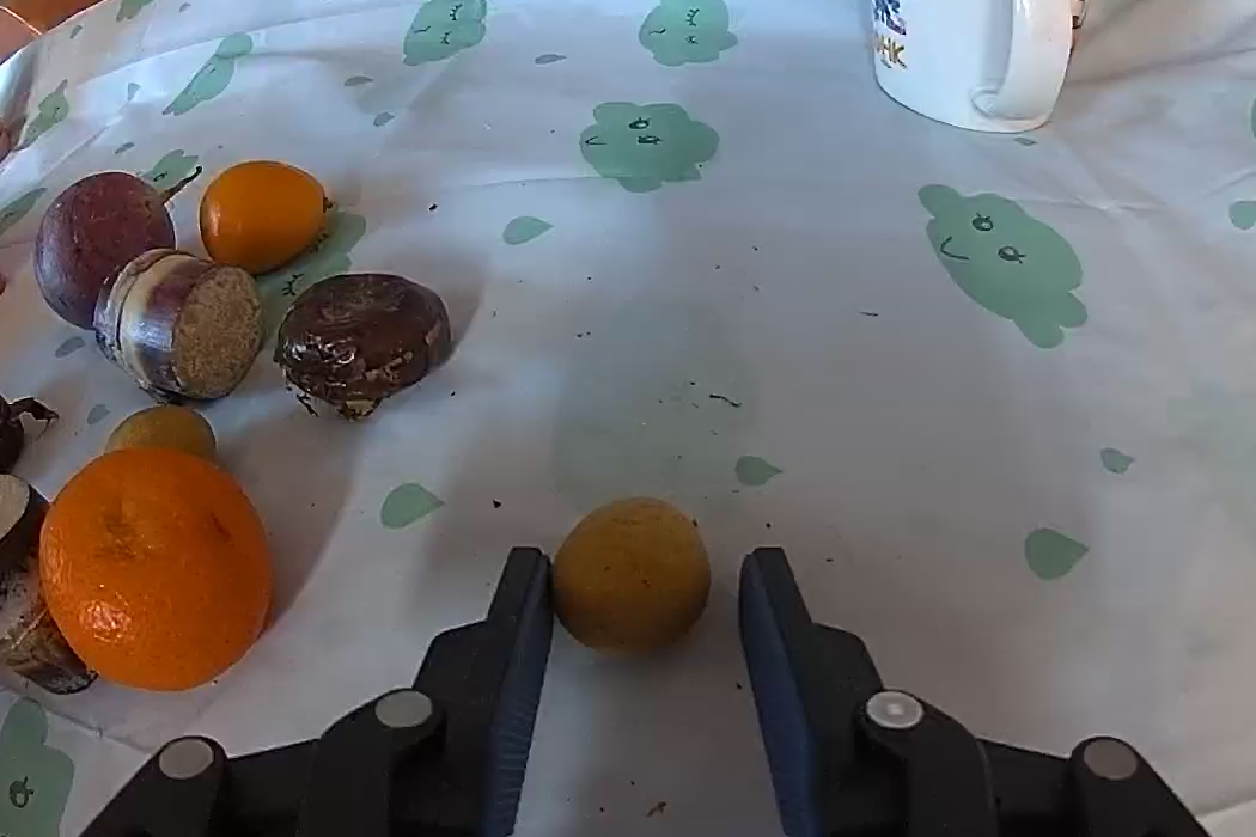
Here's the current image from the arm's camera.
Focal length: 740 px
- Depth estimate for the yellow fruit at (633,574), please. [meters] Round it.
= 0.11
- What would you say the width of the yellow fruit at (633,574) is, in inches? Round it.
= 1
